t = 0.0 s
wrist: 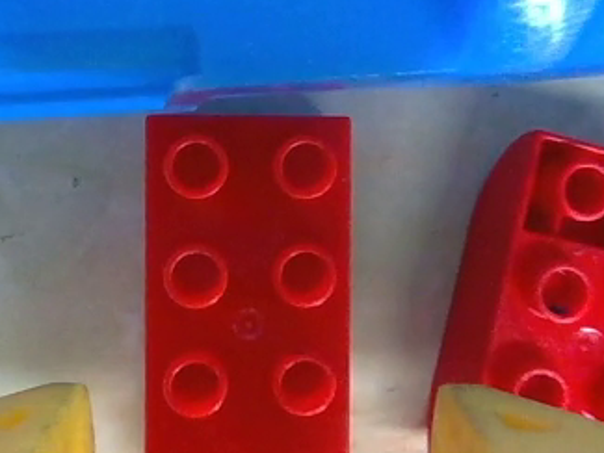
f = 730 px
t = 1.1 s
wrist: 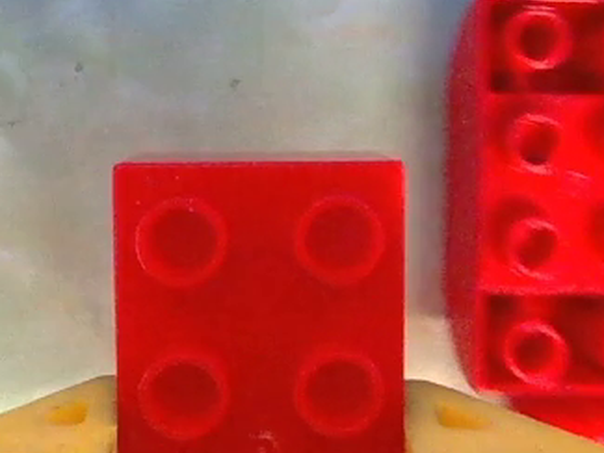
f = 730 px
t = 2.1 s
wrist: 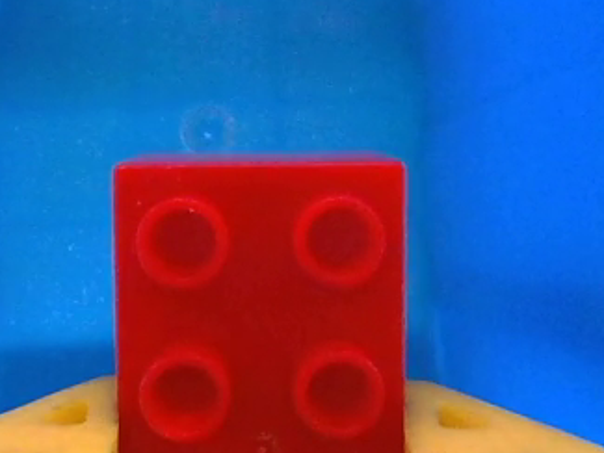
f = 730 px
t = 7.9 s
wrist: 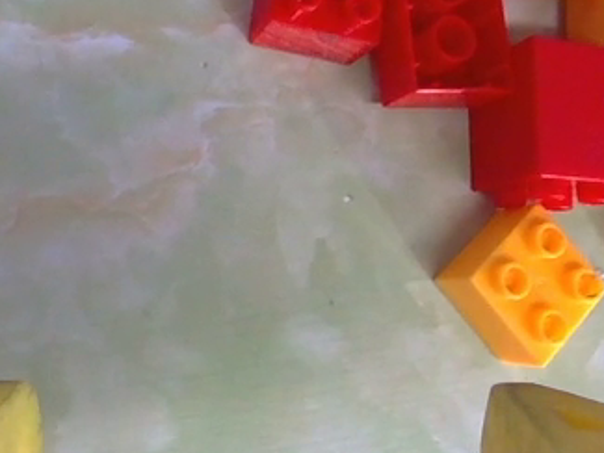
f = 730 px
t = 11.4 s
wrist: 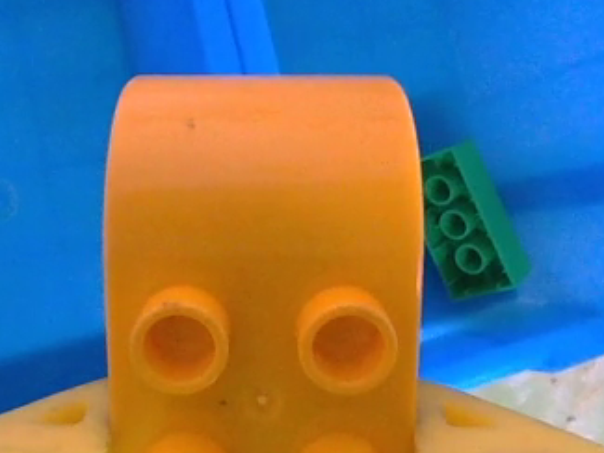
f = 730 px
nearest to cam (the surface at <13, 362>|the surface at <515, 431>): The surface at <515, 431>
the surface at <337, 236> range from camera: 69mm
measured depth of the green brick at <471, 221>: 313mm
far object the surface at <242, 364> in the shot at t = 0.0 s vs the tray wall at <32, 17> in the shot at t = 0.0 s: The surface at <242, 364> in the shot at t = 0.0 s
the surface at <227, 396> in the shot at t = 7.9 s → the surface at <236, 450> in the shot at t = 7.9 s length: 13mm
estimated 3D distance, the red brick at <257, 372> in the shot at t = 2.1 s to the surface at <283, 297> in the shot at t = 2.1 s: 8mm
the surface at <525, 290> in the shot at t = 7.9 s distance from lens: 196mm
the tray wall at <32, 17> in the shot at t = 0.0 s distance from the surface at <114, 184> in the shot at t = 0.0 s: 59mm
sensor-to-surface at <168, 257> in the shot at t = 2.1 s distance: 75mm
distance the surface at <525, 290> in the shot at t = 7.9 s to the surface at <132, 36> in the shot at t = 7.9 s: 123mm
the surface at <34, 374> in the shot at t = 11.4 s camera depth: 280mm
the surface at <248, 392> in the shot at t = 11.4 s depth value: 72mm
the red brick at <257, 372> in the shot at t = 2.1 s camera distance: 76mm
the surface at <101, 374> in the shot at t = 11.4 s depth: 286mm
